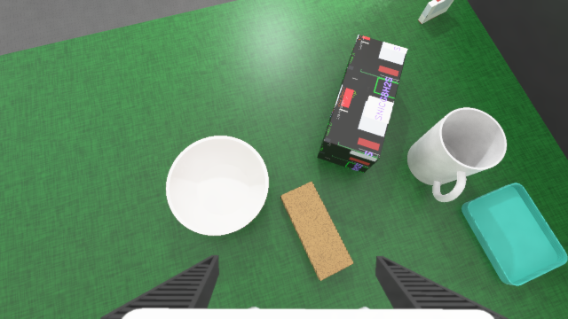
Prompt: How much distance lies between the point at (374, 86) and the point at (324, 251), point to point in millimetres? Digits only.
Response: 244

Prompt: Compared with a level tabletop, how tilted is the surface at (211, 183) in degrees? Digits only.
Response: 0

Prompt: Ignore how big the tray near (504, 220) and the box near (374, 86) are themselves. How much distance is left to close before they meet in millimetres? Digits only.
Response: 155

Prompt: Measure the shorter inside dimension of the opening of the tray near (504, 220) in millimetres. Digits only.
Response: 95

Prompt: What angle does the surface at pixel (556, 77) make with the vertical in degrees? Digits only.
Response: 0

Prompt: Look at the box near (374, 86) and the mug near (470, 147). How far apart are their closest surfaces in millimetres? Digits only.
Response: 57

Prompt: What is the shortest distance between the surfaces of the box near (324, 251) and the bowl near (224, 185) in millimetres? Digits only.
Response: 23

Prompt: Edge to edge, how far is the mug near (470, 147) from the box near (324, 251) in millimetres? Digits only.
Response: 145

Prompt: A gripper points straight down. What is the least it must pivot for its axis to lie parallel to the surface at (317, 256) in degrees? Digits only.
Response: 90

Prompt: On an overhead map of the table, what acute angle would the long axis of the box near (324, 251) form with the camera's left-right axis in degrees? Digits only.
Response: 65

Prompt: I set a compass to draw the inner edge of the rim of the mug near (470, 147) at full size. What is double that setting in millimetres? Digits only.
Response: 79

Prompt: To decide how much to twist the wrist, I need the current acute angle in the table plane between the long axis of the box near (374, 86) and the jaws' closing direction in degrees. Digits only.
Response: 71

